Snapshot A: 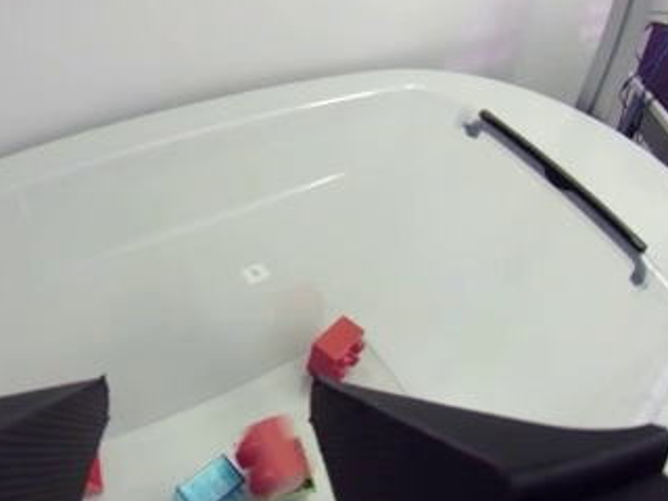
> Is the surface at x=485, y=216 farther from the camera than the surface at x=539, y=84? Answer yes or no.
no
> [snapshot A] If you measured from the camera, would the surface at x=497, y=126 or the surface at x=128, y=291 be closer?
surface at x=128, y=291
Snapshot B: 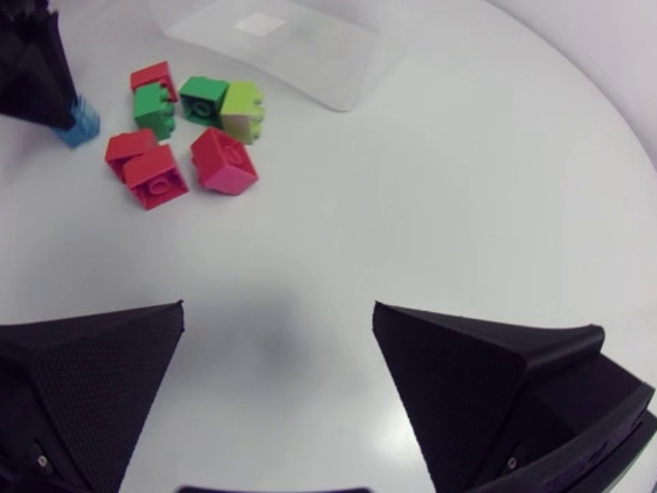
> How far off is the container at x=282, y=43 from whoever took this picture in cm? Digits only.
24.4
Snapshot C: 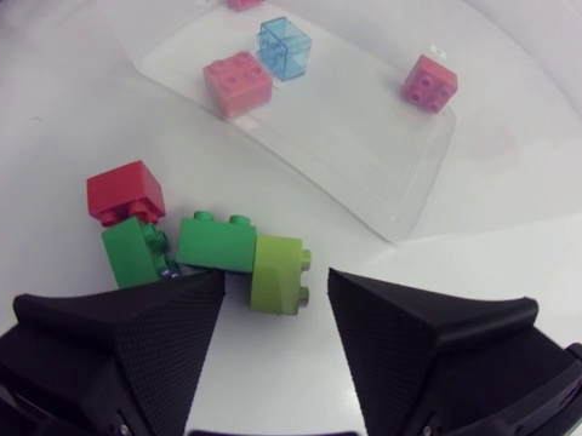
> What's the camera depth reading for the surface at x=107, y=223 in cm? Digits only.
10.8
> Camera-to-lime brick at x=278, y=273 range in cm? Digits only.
10.7
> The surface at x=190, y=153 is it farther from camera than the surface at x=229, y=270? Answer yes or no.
yes
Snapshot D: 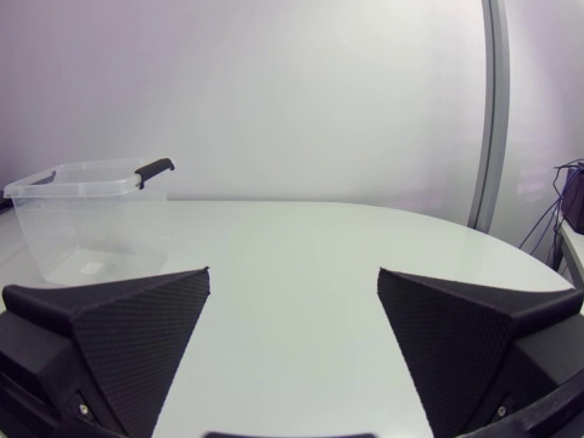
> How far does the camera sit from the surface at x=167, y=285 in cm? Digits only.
7.3
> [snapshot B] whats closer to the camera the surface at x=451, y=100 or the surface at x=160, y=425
surface at x=160, y=425
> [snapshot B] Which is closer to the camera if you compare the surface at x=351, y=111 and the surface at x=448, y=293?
surface at x=448, y=293
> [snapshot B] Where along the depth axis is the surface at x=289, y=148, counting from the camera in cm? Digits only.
20.4
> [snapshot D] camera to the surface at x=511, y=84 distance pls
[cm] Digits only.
68.4
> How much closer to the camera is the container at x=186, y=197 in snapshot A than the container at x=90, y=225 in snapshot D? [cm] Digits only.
11.7
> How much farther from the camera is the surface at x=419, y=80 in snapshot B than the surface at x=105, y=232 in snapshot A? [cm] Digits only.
8.4
